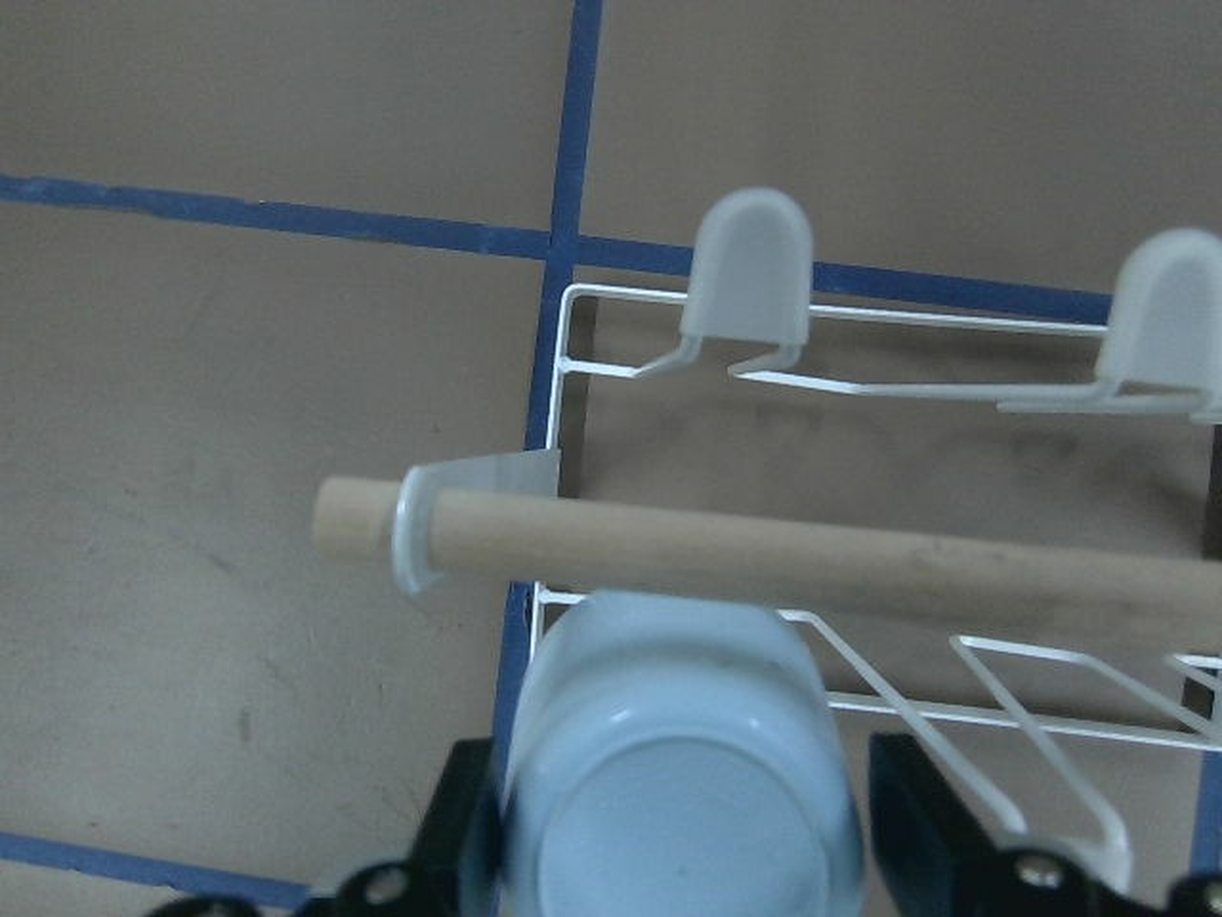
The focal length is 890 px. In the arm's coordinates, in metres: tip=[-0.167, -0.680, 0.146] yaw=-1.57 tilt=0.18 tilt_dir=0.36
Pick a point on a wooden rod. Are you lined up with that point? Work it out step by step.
Wooden rod: at (764, 554)
Going straight down, the gripper lands at: (680, 778)
Offset right in the picture: about 0.013 m
Offset up in the picture: about 0.041 m
Picture right, in the arm's axes = (cos(yaw), sin(yaw)) = (cos(-1.57), sin(-1.57)) = (0.001, -1.000)
Picture up, in the arm's axes = (-sin(yaw), cos(yaw)) = (1.000, 0.001)
Move = offset right * picture right + offset up * picture up = 0.013 * (0.001, -1.000) + 0.041 * (1.000, 0.001) = (0.041, -0.013) m
Target = tip + move = (-0.167, -0.680) + (0.041, -0.013) = (-0.126, -0.693) m
Length of the move = sqrt(0.041^2 + (-0.013)^2) = 0.043 m
Lined up (within 0.02 m)? 0.043 >= 0.02, so no
